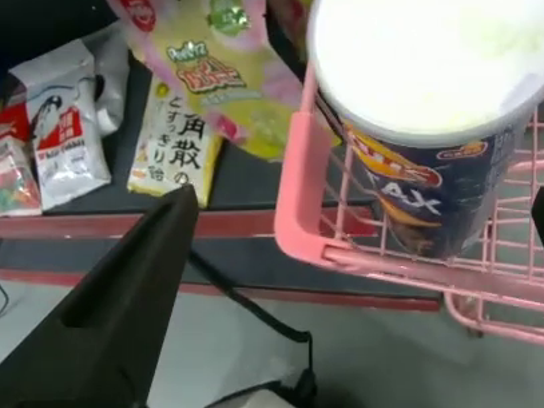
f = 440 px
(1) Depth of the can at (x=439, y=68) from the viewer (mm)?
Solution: 108 millimetres
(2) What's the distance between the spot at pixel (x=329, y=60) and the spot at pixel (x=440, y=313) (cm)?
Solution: 81.9 centimetres
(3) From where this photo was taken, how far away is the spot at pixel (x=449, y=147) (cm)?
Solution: 10.9 centimetres
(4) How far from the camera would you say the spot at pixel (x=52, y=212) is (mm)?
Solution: 685 millimetres
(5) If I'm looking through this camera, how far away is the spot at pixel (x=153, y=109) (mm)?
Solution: 590 millimetres
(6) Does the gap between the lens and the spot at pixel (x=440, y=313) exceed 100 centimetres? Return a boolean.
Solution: false
